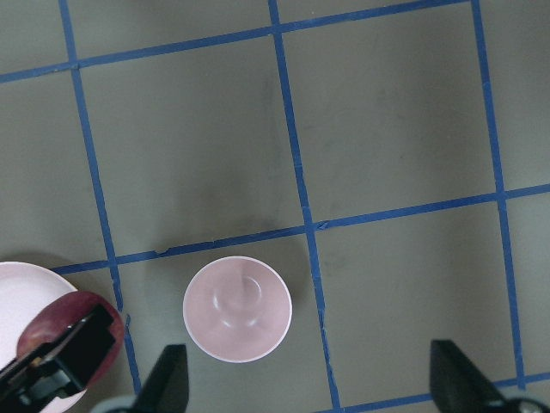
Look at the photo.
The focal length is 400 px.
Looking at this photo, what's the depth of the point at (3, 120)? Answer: 473 mm
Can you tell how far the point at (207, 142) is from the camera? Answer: 476 mm
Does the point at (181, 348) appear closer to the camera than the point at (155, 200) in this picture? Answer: Yes
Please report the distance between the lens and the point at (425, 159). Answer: 478 mm
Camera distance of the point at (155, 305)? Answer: 492 mm
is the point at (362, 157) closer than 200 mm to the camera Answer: No
